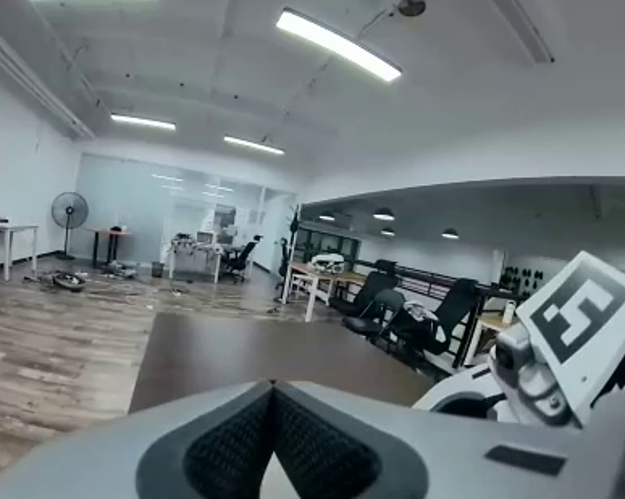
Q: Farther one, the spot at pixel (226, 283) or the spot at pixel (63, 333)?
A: The spot at pixel (226, 283)
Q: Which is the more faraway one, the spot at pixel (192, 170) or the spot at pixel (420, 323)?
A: The spot at pixel (192, 170)
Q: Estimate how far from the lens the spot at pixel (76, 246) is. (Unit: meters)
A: Around 3.50 m
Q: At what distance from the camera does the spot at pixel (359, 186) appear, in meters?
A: Around 4.12 m
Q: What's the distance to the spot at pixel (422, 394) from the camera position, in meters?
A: Around 0.60 m
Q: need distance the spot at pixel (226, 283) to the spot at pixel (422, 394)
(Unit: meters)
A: Around 4.38 m
